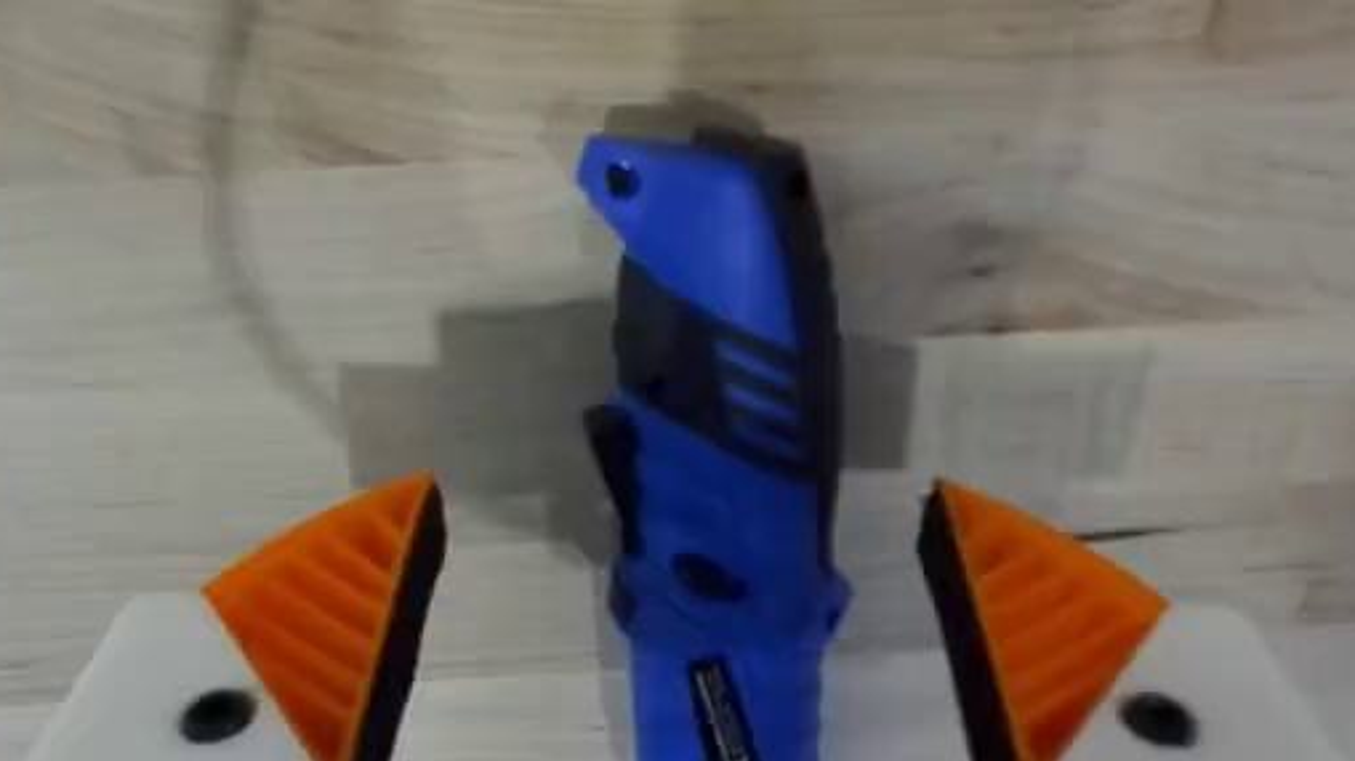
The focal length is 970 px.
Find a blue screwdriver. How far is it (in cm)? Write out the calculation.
Location: (714, 435)
Opposite edges: (622, 540), (830, 533)
Apparent size = √((830 - 622)² + (540 - 533)²) = 208 px
True size ≈ 4.5 cm
Distance from the camera = focal length · true size / apparent size = 970 · 4.5 / 208 = 21.0 cm
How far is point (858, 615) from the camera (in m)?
0.265
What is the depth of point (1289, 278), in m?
0.228
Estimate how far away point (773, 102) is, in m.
0.205
